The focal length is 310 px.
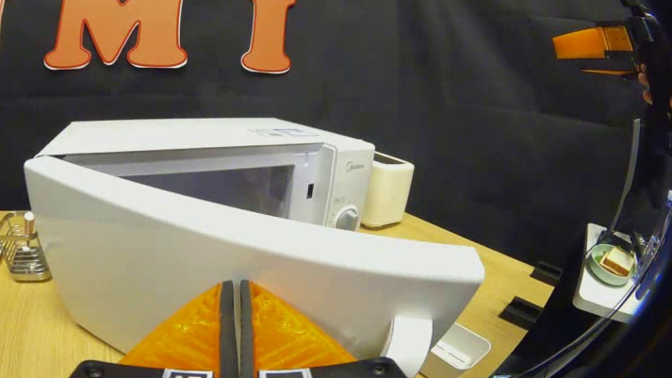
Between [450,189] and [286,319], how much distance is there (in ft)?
3.621

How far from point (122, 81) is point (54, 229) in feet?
1.832

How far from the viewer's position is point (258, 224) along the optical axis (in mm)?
152

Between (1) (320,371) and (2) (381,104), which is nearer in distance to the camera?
(1) (320,371)

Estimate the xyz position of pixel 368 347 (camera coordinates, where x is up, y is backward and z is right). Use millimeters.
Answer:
(-101, -152, 27)

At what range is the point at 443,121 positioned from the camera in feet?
3.561

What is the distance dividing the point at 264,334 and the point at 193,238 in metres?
0.071

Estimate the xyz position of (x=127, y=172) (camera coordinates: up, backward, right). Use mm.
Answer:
(16, -249, -206)

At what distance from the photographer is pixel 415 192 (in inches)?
47.81

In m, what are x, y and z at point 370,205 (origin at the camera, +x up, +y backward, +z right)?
(-0.042, -0.703, 0.083)

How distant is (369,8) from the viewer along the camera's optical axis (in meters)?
0.951

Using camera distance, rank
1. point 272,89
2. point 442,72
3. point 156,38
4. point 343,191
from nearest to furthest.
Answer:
point 343,191 → point 156,38 → point 272,89 → point 442,72

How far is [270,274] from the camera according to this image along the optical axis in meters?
0.142

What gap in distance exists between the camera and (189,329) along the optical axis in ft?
0.312

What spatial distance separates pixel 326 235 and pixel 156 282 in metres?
0.113

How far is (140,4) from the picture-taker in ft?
1.565

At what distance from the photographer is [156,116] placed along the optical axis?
625 mm

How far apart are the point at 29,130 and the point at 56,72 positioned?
182 mm

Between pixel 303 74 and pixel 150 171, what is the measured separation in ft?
2.350

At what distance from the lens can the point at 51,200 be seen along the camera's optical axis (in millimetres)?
158

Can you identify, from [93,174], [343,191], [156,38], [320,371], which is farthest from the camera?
[156,38]

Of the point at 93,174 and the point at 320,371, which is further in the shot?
the point at 93,174

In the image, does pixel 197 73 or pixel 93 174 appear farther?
pixel 197 73
